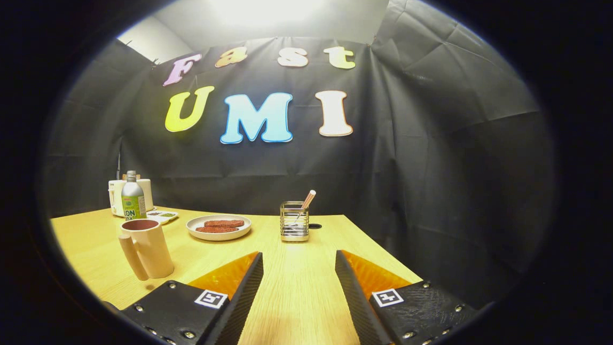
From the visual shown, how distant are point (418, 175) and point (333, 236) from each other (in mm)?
402

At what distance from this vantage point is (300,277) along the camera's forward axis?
235mm

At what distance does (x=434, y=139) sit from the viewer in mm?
481

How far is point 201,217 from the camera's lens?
493 mm

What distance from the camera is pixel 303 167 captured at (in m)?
0.781

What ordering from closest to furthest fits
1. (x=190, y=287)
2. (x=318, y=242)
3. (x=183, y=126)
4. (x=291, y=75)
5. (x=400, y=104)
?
(x=190, y=287) < (x=318, y=242) < (x=400, y=104) < (x=183, y=126) < (x=291, y=75)

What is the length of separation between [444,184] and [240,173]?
2.652 feet

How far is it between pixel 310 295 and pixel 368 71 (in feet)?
3.854

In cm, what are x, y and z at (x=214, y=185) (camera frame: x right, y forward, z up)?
(-42.3, 73.1, -6.1)

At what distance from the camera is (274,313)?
142 millimetres

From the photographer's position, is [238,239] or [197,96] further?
[197,96]

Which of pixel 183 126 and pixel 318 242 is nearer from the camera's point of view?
pixel 318 242

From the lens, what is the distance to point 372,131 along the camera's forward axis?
80.4 cm

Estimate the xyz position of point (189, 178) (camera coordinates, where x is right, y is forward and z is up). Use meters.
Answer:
(-0.570, 0.718, -0.021)

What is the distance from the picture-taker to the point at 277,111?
0.793 m

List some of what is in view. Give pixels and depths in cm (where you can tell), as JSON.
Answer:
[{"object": "beige cup", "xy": [145, 248]}, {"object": "white plate", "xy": [219, 227]}, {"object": "small bottle", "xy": [133, 197]}, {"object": "wire holder", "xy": [295, 221]}, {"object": "wooden table", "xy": [295, 300], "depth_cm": 17.1}, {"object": "pale flat coaster", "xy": [163, 216], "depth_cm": 47.6}]

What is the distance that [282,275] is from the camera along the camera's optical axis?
0.240m

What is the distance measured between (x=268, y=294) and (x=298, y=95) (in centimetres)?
90.0
